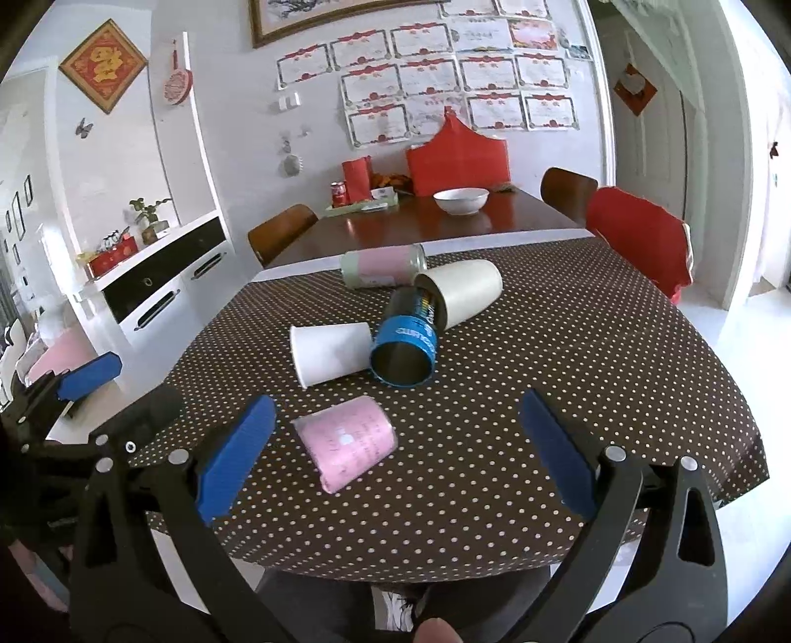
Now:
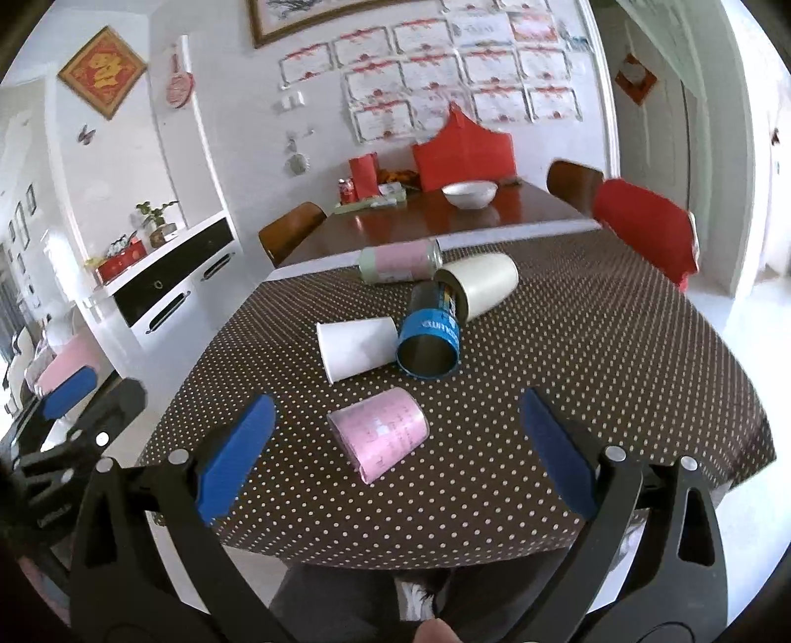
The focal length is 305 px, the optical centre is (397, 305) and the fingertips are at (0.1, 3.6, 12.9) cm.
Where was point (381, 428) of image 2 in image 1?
[345, 437]
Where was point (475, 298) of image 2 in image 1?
[456, 306]
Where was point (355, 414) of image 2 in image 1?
[318, 422]
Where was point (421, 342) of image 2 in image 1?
[396, 349]
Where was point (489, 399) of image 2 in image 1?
[464, 411]
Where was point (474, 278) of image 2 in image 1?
[456, 285]
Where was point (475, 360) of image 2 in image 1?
[452, 370]
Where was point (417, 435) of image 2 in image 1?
[384, 446]
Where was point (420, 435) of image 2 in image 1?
[387, 446]
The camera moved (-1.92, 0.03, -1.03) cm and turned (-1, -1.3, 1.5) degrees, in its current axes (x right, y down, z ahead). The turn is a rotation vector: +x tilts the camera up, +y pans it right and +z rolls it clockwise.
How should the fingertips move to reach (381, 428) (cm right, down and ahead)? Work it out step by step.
Match in image 1: (345, 437)
Lens distortion: too large to triangulate
Depth by eye ≈ 22.4 cm
Right of the camera ≈ -1.3 cm
Down from the camera ≈ 9.6 cm
From the fingertips = (right, down, depth) - fingertips = (-1.3, 9.6, 22.4) - (0.1, 3.6, 12.9) = (-1.4, 6.0, 9.5) cm
Between the fingers? no
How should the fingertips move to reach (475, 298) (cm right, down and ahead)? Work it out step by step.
Match in image 1: (456, 306)
Lens distortion: too large to triangulate
Depth by eye ≈ 36.7 cm
Right of the camera = (x - centre x) × depth / focal length = (475 - 397) × 36.7 / 305 = 9.4 cm
Down from the camera = (y - centre y) × depth / focal length = (298 - 305) × 36.7 / 305 = -0.8 cm
From the fingertips = (right, down, depth) - fingertips = (9.4, -0.8, 36.7) - (0.1, 3.6, 12.9) = (9.3, -4.4, 23.8) cm
Between the fingers? no
